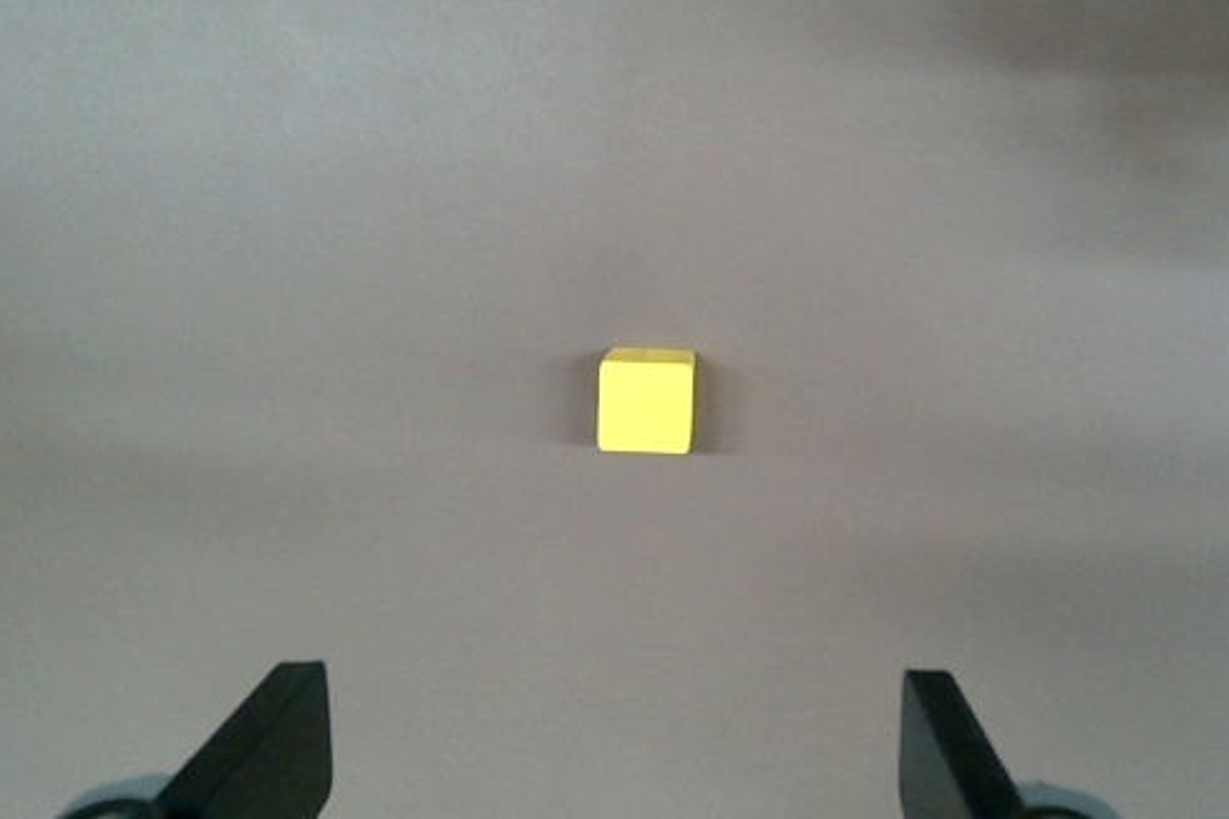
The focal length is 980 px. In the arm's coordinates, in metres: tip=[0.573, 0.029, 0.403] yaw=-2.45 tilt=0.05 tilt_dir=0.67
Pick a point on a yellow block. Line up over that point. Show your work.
Yellow block: pixel (645, 384)
Spot straight below the gripper: (694, 375)
Error right in the image ≈ -0.026 m
Error up in the image ≈ -0.005 m
Image right, in the arm's axes = (cos(yaw), sin(yaw)) = (cos(-2.45), sin(-2.45)) = (-0.770, -0.638)
Image up, in the arm's axes = (-sin(yaw), cos(yaw)) = (0.638, -0.770)
Move = error right × image right + error up × image up = -0.026 × (-0.770, -0.638) + (-0.005) × (0.638, -0.770) = (0.017, 0.020) m
Goal = tip + move = (0.573, 0.029) + (0.017, 0.020) = (0.590, 0.049) m
Distance to move = √(0.017² + 0.020²) = 0.026 m
Lined up before moving (within 0.02 m)? 0.026 ≥ 0.02, so no
